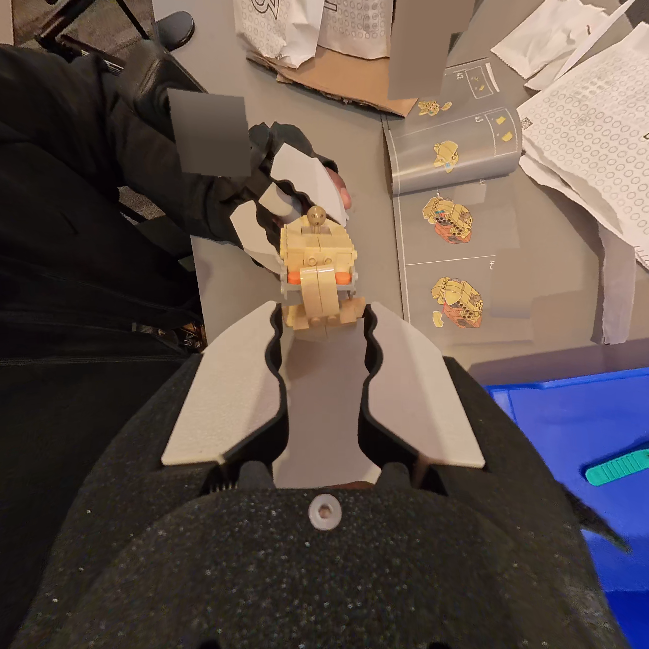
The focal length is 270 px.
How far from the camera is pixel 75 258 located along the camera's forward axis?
26.9 cm

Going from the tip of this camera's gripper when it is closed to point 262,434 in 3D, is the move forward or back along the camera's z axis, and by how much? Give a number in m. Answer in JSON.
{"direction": "back", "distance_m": 0.076}

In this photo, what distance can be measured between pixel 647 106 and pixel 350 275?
1.189 feet

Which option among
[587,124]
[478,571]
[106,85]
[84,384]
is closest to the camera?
[478,571]

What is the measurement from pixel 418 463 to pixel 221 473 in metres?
0.046

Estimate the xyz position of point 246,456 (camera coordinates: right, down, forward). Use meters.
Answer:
(-0.019, 0.032, 0.066)

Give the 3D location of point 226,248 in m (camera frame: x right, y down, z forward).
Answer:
(-0.129, -0.101, 0.360)

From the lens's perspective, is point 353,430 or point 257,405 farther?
point 353,430

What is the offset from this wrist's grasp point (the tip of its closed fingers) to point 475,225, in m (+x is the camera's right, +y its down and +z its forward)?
(0.167, -0.099, 0.157)

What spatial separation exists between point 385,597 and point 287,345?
29.3cm

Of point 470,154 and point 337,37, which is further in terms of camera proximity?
point 337,37

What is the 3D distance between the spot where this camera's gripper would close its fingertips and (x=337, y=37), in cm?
41.0

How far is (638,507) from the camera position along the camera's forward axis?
243 mm

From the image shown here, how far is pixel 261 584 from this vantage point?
4.1 centimetres

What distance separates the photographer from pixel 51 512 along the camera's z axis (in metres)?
0.200

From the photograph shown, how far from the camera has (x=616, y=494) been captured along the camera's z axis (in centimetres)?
24.8

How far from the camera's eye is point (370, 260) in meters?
0.322

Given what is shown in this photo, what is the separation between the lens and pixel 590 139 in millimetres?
269

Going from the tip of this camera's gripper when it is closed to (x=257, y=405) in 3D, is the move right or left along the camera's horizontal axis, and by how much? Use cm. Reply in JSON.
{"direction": "left", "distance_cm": 1.8}

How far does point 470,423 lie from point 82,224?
0.385m

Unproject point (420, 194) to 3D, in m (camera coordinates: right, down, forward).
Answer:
(0.111, -0.151, 0.316)

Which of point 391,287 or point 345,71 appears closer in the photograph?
point 391,287

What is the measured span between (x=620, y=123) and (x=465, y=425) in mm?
378

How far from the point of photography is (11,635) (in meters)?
0.176

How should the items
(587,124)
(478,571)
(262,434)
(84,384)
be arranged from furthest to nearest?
(587,124), (84,384), (262,434), (478,571)

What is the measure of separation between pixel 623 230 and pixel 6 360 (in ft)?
1.773

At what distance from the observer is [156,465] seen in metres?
0.060
